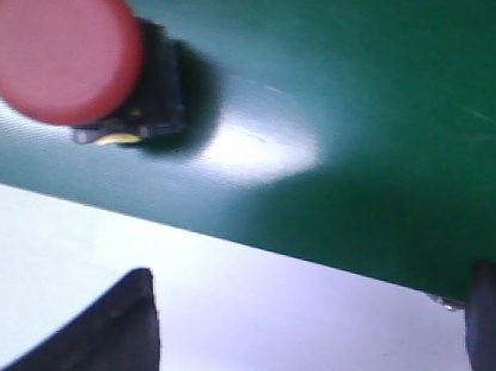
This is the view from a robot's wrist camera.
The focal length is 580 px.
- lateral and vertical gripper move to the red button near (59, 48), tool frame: Left 2.4 inches / up 1.8 inches.
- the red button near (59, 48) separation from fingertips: 3.3 inches.
